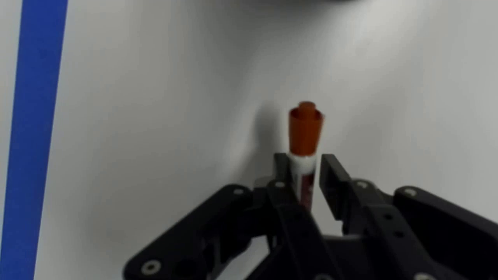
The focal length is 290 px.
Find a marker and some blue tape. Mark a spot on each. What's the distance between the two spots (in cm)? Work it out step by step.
Marker: pixel (305, 116), depth ~ 14.5 cm
Blue tape: pixel (42, 13), depth ~ 16.4 cm
Difference in the image plane ~ 15.9 cm
Depth difference = 16.4 - 14.5 = 1.9 cm
Straight-line distance = sqrt(difference in the image plane**2 + depth difference**2) = sqrt(15.9**2 + 1.9**2) = 16.0 cm
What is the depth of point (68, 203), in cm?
19.3
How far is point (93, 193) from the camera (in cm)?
19.3
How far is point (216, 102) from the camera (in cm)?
18.3
